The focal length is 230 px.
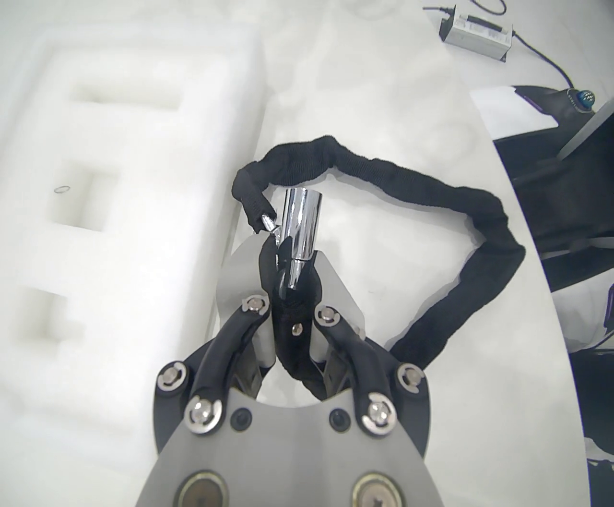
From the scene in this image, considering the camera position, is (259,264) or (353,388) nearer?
(353,388)

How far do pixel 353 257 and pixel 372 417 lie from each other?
0.131m

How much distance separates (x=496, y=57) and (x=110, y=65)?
1.343 m

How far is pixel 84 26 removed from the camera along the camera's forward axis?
0.163m

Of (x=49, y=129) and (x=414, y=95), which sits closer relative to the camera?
(x=49, y=129)

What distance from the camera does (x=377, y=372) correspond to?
69mm

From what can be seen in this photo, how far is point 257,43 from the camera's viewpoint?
0.529 ft

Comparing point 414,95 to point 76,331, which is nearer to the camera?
point 76,331

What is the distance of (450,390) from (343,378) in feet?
0.475

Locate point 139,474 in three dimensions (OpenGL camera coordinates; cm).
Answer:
(-8.9, -12.6, -12.2)

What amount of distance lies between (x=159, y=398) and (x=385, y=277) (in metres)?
0.158

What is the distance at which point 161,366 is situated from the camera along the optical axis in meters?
0.131

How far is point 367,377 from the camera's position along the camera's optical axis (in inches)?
2.65

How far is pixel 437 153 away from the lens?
7.46 inches

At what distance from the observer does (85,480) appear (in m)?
0.155

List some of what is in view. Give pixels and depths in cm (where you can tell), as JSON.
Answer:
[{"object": "foam tray", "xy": [202, 119], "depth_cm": 15.8}, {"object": "lock", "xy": [302, 218], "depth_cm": 11.8}, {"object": "black sleeved chain", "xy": [433, 204]}]

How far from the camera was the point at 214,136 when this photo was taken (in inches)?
5.95

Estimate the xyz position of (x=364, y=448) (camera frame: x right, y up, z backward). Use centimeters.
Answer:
(1.7, -4.6, -5.3)
